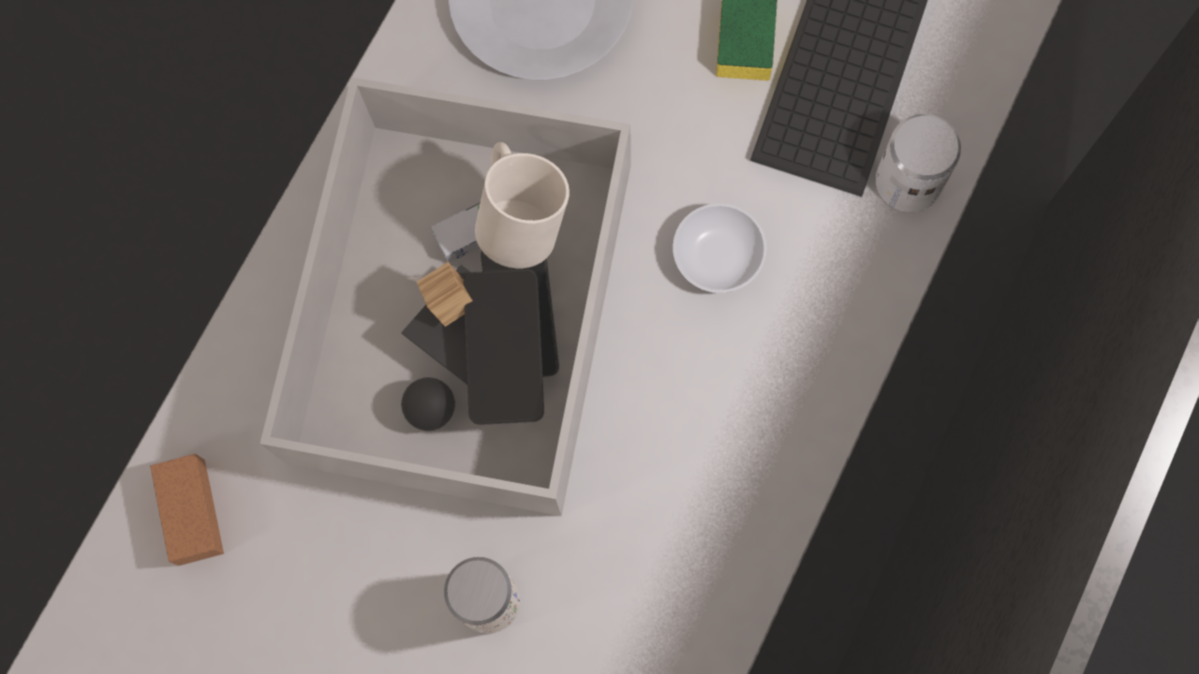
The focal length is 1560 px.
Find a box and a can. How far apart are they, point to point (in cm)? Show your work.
Box: pixel (186, 509), depth ≈ 161.6 cm
Can: pixel (481, 594), depth ≈ 150.4 cm
Difference in the image plane ≈ 32.2 cm
Depth difference = 161.6 − 150.4 = 11.2 cm
Total distance = √(difference in the image plane² + depth difference²) = √(32.2² + 11.2²) = 34.1 cm
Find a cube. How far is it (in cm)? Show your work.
Pixel: (444, 293)
Opposite edges: (431, 272), (460, 316)
Size in the image = √((460 − 431)² + (316 − 272)²) = 53 px
Real size ≈ 5.4 cm
Distance from the camera = focal length × real size / size in the image = 1560 × 5.4 / 53 = 158.9 cm
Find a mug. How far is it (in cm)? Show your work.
Pixel: (522, 198)
Opposite edges: (508, 266), (535, 155)
Size in the image = √((535 − 508)² + (266 − 155)²) = 114 px
Real size ≈ 11.9 cm
Distance from the camera = focal length × real size / size in the image = 1560 × 11.9 / 114 = 162.8 cm
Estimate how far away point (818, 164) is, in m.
1.718
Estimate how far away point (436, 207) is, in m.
1.731
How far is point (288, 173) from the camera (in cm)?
264.0
